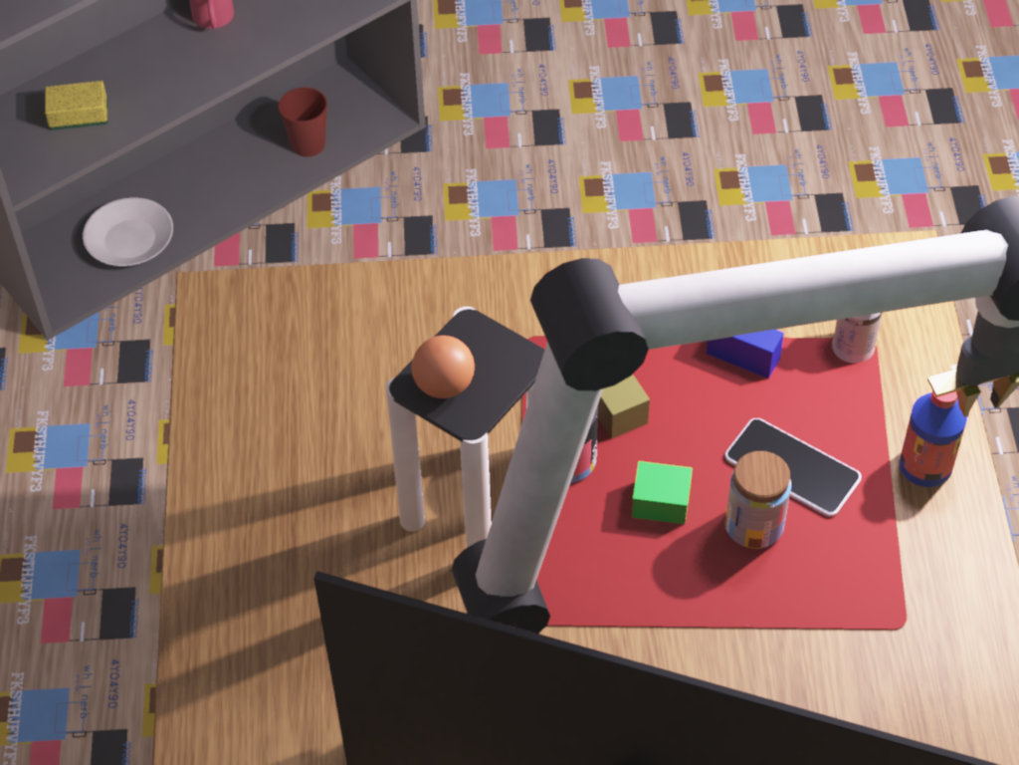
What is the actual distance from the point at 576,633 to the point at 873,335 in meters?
0.538

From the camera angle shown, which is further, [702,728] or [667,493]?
[667,493]

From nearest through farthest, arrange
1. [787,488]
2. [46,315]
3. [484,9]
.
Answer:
[787,488]
[46,315]
[484,9]

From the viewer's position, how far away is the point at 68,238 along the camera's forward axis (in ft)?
11.636

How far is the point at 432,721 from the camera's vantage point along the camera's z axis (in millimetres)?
1950

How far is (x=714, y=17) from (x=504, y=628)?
7.650ft

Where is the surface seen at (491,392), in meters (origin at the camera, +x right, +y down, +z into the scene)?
(-0.020, 0.011, 2.179)

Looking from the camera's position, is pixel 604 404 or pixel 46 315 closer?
pixel 604 404

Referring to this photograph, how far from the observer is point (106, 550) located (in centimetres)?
317.7

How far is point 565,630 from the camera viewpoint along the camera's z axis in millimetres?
2311

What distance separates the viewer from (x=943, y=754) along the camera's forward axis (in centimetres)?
168.6

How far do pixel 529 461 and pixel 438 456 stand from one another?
551 mm

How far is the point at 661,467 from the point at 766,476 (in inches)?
5.78

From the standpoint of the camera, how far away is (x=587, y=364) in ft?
5.824

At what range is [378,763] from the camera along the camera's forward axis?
206.8cm

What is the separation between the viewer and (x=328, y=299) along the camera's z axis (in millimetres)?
2606

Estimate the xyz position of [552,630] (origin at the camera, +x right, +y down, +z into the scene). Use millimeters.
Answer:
(49, 282, 2311)
